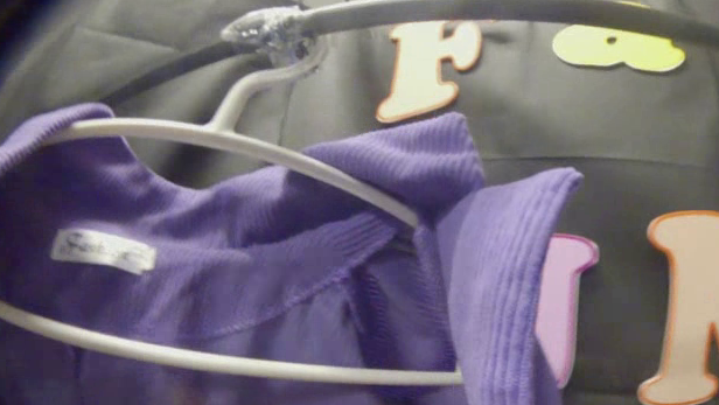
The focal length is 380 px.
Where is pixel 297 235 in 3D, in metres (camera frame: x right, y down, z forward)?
(-0.031, 0.017, 0.183)

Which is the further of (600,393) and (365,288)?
(600,393)

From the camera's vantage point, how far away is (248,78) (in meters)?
0.17

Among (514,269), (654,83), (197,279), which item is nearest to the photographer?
(514,269)

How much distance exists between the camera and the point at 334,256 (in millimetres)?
176

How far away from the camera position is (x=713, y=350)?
0.25 meters

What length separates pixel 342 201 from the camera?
18.1 centimetres

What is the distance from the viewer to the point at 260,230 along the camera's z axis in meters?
0.18

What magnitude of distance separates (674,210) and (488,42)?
1.605 feet

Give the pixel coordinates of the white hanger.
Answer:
(230, 363)

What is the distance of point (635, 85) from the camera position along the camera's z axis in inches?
17.47

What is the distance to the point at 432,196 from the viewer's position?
167 millimetres

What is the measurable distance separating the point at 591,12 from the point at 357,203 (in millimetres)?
149

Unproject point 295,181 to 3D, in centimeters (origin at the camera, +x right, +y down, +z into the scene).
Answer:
(-3.1, -1.2, 17.6)

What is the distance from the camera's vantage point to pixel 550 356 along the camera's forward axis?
0.38 meters

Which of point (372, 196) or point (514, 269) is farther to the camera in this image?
point (372, 196)

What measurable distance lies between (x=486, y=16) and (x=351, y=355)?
0.608 ft

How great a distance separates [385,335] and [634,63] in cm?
61.7

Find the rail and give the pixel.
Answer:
[580, 7]
